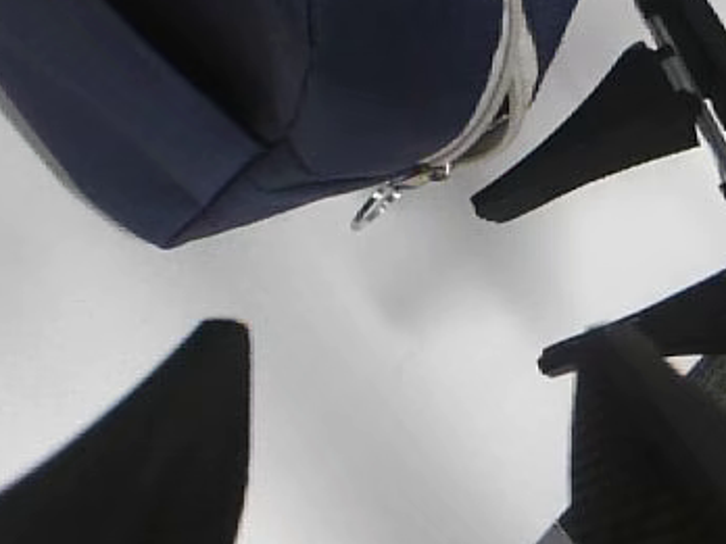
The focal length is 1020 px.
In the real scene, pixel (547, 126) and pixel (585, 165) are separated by 10.6 centimetres, point to point.
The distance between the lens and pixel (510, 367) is 37.2 centimetres.
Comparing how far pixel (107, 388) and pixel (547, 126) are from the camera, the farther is pixel (547, 126).
